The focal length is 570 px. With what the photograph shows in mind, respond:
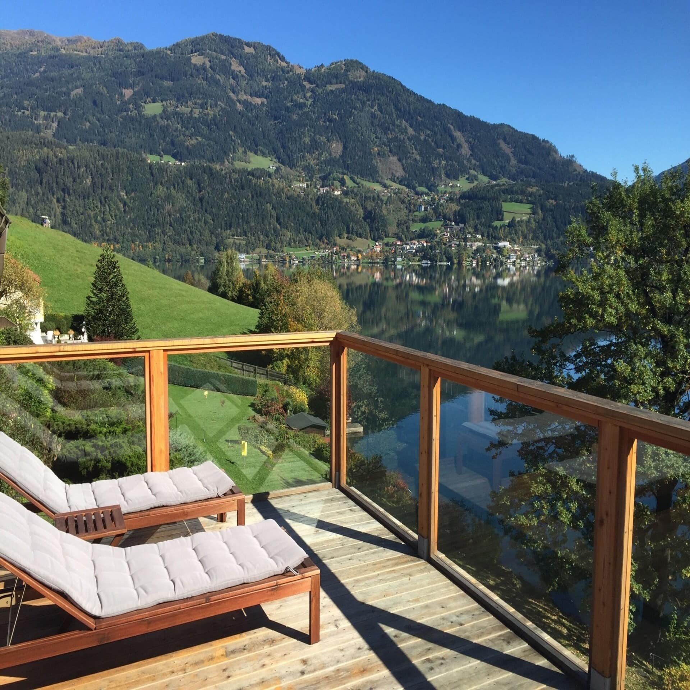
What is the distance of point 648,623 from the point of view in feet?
6.70

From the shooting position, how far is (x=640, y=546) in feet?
6.71

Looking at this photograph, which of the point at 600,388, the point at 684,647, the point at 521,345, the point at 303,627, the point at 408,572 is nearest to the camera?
the point at 684,647

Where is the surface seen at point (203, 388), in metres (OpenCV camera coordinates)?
(-0.99, 0.30, 4.03)

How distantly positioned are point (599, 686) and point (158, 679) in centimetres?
168

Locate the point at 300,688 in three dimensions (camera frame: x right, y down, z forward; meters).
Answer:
(-0.17, 1.31, 2.19)

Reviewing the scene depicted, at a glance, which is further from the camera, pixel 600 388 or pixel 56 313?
pixel 56 313

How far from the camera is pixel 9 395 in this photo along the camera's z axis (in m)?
3.44

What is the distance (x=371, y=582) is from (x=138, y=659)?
3.94 feet

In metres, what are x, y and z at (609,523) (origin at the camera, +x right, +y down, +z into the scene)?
(0.97, 0.66, 2.11)

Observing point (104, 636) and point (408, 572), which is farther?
point (408, 572)

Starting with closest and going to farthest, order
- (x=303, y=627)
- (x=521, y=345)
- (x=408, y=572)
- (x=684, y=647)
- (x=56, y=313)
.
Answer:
(x=684, y=647), (x=303, y=627), (x=408, y=572), (x=56, y=313), (x=521, y=345)

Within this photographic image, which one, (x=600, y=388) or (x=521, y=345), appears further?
(x=521, y=345)

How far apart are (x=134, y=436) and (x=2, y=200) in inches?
1497

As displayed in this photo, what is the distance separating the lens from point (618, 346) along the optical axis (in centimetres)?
1922

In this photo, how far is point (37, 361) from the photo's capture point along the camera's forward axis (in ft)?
11.5

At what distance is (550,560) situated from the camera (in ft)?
7.79

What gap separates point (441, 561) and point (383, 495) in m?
0.80

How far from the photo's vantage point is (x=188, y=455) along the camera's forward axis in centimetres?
398

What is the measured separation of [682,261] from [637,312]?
255 centimetres

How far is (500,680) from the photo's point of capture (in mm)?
2240

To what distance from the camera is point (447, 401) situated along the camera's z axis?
10.4 ft

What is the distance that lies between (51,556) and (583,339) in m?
21.8
